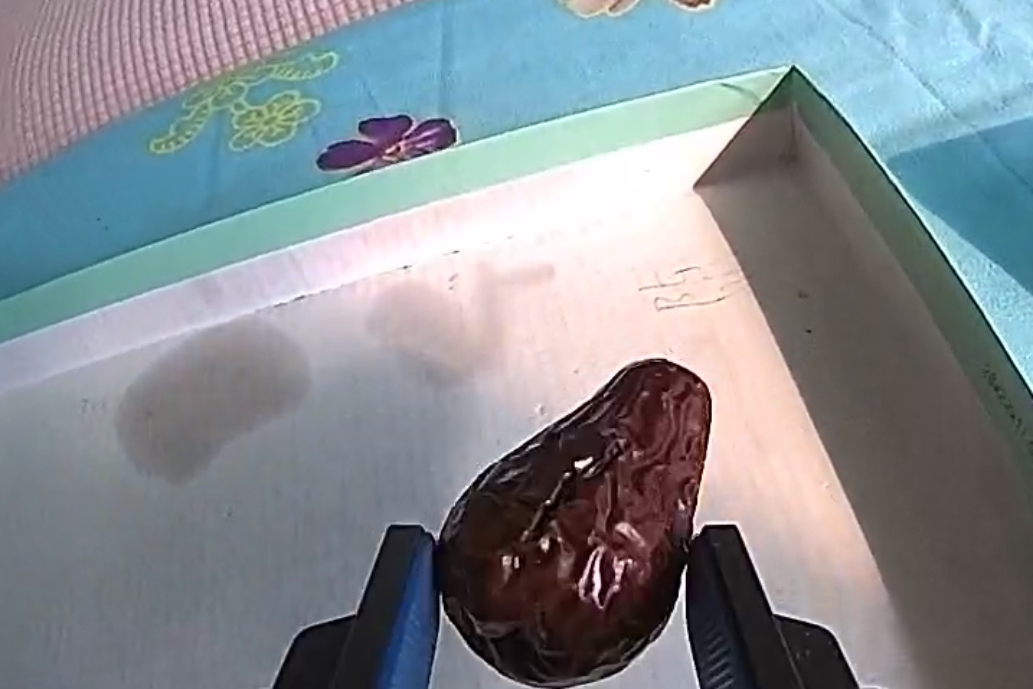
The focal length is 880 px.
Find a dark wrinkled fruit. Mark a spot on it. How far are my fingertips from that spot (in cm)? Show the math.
Where the fingertips would meet: at (561, 567), depth ≈ 12.9 cm
Dark wrinkled fruit: at (561, 552), depth ≈ 11.1 cm
Ahead = object depth - fingertip depth = 11.1 - 12.9 = -1.8 cm
Right of the fingertips ≈ 0.0 cm
Down from the fingertips ≈ -0.7 cm
Straight-line distance = √(ahead² + right² + down²) = √((-1.8)² + 0.0² + (-0.7)²) = 1.9 cm
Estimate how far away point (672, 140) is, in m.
0.233
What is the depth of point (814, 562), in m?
0.165
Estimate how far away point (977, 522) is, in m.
0.160
